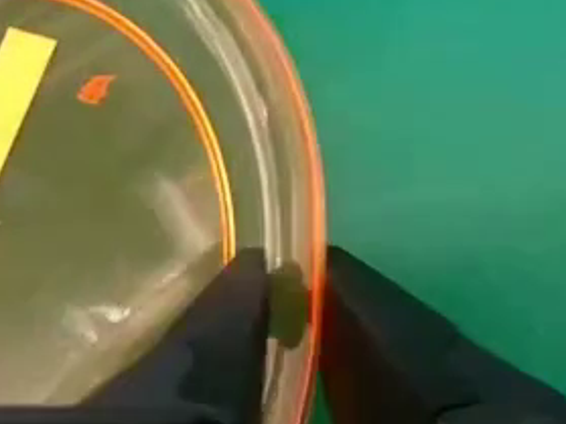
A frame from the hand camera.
The depth at the surface at (67, 230) is 13 cm.
The range from the camera to the surface at (370, 183) is 12 cm.
The distance separating the surface at (483, 140) and the surface at (370, 183) is roughly 2 cm.
The surface at (31, 394) has a depth from the camera of 12 cm.
The actual distance between the surface at (23, 1) and the surface at (31, 394) is close to 8 cm.
